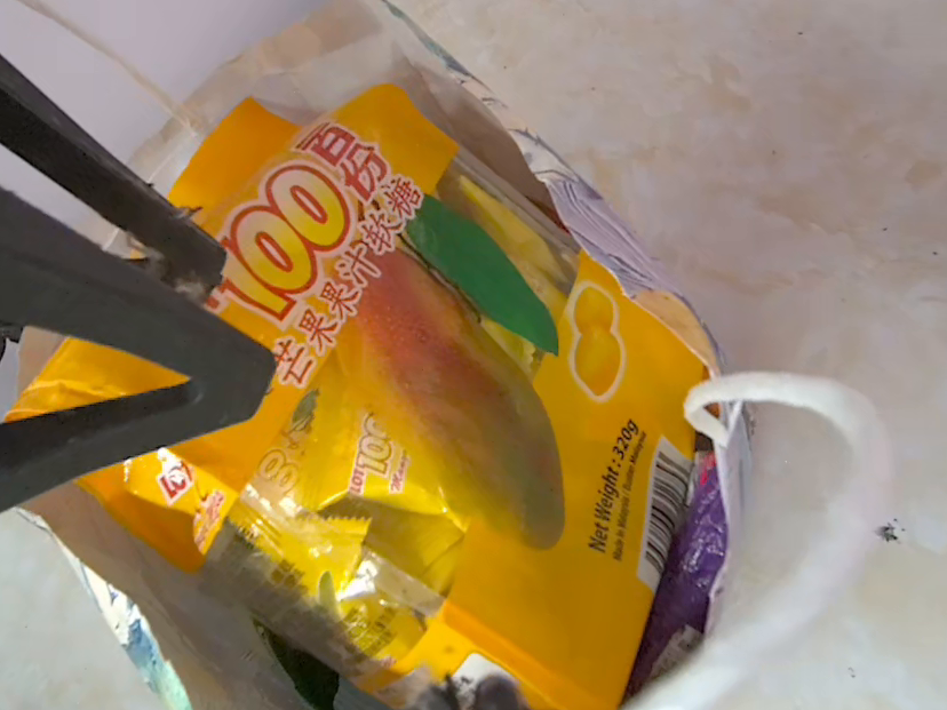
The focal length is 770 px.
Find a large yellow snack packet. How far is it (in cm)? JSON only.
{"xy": [439, 503], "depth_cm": 18.6}
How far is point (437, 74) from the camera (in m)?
0.257
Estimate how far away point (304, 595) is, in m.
0.182
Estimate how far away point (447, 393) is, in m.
0.201
